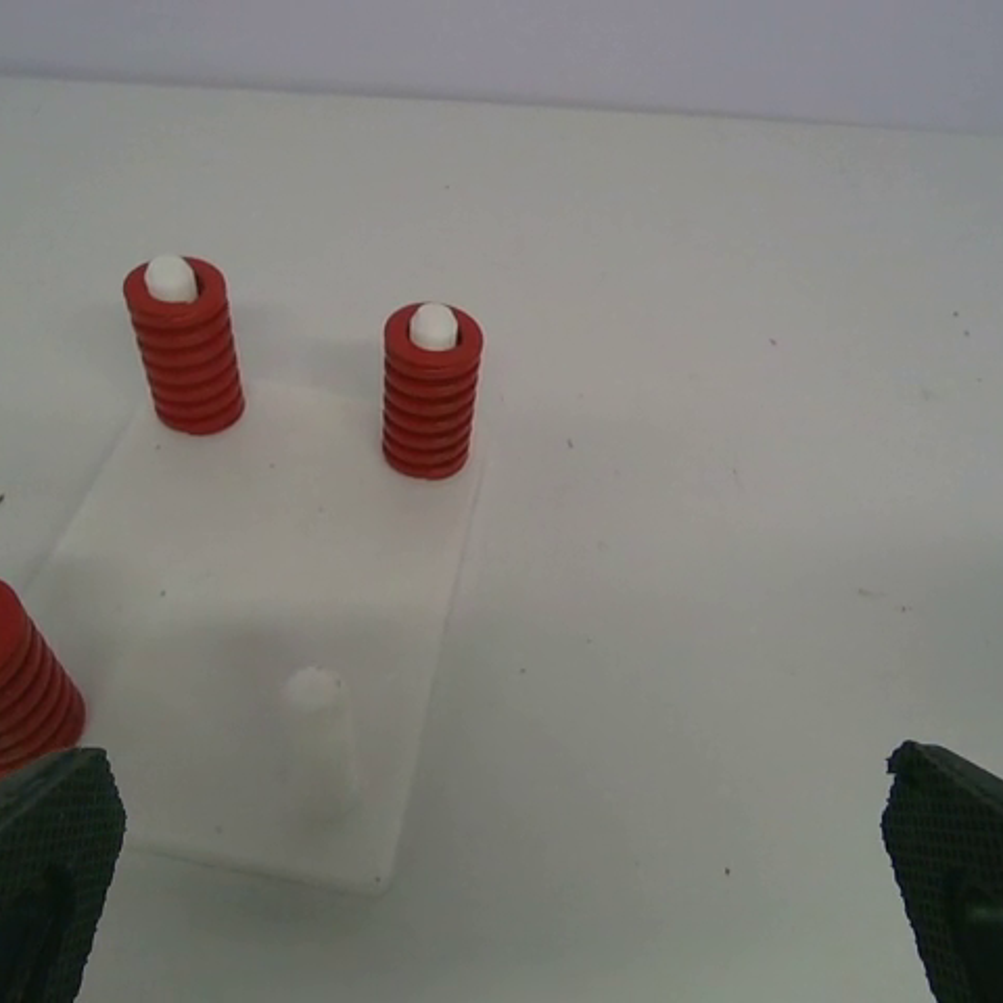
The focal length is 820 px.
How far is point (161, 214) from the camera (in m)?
0.375
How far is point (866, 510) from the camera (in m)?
0.305
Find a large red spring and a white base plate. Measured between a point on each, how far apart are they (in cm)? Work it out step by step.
Large red spring: at (1, 705), depth ~ 18.0 cm
White base plate: at (224, 563), depth ~ 25.3 cm
Difference in the image plane ~ 3.8 cm
Depth difference = 25.3 - 18.0 = 7.3 cm
Total distance = sqrt(difference in the image plane**2 + depth difference**2) = sqrt(3.8**2 + 7.3**2) = 8.2 cm
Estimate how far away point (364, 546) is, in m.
0.263
